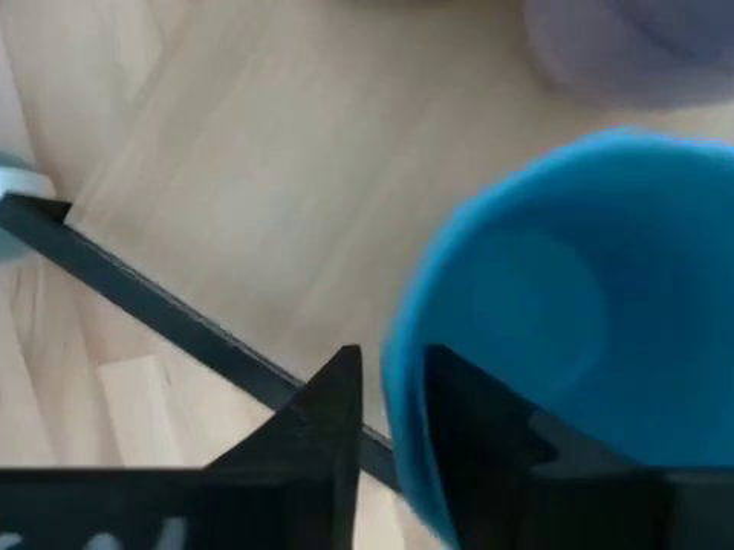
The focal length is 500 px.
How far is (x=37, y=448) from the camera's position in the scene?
0.341 meters

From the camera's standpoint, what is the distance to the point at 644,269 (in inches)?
5.47

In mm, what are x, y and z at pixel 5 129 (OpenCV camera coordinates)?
(-246, -100, 328)

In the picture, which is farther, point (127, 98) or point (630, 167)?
point (127, 98)

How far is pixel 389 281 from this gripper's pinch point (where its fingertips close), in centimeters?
7.6

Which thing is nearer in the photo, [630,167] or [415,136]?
[630,167]

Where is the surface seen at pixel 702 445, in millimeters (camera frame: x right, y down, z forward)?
(79, 40, 119)

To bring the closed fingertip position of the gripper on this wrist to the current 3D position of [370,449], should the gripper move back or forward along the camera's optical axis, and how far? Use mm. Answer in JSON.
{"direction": "forward", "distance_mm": 46}

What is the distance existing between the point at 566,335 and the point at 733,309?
0.054 m

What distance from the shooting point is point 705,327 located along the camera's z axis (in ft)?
0.416

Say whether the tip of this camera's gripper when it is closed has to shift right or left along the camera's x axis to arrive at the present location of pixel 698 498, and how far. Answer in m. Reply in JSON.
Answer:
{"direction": "right", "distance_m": 0.017}

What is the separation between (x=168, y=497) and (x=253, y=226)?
15.4 cm

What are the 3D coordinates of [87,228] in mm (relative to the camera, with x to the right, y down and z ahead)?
(-105, -18, 182)

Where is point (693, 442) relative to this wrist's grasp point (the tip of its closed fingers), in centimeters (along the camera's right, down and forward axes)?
(7.1, 2.1, 1.1)

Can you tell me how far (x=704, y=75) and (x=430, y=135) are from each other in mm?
88

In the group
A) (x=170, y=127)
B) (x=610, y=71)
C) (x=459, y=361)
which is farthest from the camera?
(x=170, y=127)

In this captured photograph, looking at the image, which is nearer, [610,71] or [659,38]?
[659,38]

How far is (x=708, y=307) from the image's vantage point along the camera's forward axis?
12.5 centimetres

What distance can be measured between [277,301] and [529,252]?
0.296ft

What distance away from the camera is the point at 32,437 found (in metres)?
0.341

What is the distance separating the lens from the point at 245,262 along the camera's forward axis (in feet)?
0.600

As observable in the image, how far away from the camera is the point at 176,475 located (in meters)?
0.034

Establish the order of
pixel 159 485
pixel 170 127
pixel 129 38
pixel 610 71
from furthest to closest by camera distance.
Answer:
pixel 129 38
pixel 170 127
pixel 610 71
pixel 159 485

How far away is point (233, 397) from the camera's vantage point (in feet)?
1.105

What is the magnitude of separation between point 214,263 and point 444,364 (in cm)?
11.5

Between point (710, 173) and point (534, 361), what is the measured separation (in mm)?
89

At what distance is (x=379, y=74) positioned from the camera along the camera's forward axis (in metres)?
0.179
